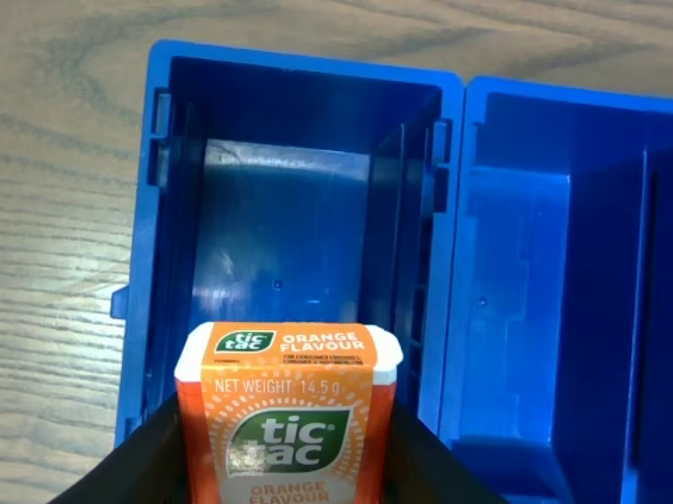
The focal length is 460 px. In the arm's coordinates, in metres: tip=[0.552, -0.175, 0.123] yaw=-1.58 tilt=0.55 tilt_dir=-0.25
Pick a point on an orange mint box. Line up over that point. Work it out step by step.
Orange mint box: at (289, 406)
Going straight down, the gripper lands at: (277, 420)
Gap right in the image: about 0.000 m
Gap up in the image: about 0.009 m
Image right, in the arm's axes = (cos(yaw), sin(yaw)) = (cos(-1.58), sin(-1.58)) = (-0.009, -1.000)
Image up, in the arm's axes = (-sin(yaw), cos(yaw)) = (1.000, -0.009)
Move = gap right * image right + gap up * image up = 0.000 * (-0.009, -1.000) + 0.009 * (1.000, -0.009) = (0.009, 0.000) m
Goal = tip + move = (0.552, -0.175) + (0.009, 0.000) = (0.561, -0.175) m
Distance to move = sqrt(0.009^2 + 0.000^2) = 0.009 m
Lined up before moving (within 0.02 m)? 0.009 < 0.02, so yes
